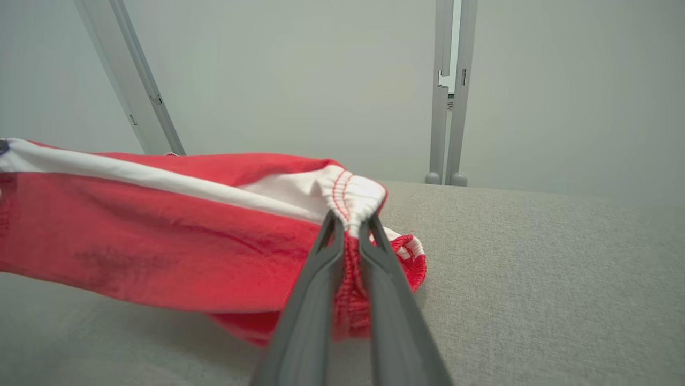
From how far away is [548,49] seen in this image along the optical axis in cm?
51.6

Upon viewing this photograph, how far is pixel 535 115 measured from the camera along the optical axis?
579mm

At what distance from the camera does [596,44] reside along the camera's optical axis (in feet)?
1.58

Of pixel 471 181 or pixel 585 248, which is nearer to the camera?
pixel 585 248

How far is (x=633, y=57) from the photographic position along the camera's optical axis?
46.8 cm

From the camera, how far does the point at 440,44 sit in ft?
1.91

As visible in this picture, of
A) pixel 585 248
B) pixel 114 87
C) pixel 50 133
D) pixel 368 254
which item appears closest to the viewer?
pixel 368 254

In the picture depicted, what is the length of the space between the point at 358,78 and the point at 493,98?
1.068 feet

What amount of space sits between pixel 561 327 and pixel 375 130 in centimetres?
60.7

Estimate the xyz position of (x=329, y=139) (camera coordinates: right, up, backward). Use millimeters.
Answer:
(-38, 161, -800)

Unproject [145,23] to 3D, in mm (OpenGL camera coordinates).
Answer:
(-640, 551, -826)

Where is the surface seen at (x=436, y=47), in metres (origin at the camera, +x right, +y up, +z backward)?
(0.212, 0.327, -0.586)

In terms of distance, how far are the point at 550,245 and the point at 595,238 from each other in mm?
56

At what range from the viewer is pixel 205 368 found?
0.686 feet

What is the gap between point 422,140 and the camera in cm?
70.2

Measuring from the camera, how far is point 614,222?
303 millimetres

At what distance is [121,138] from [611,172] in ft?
4.53

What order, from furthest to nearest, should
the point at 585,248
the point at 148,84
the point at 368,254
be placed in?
the point at 148,84
the point at 585,248
the point at 368,254

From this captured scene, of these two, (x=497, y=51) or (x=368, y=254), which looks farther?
(x=497, y=51)

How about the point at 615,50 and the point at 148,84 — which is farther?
the point at 148,84

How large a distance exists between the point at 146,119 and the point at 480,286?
114.3 cm

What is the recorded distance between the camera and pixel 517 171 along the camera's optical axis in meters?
0.65

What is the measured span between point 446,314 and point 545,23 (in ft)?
1.98
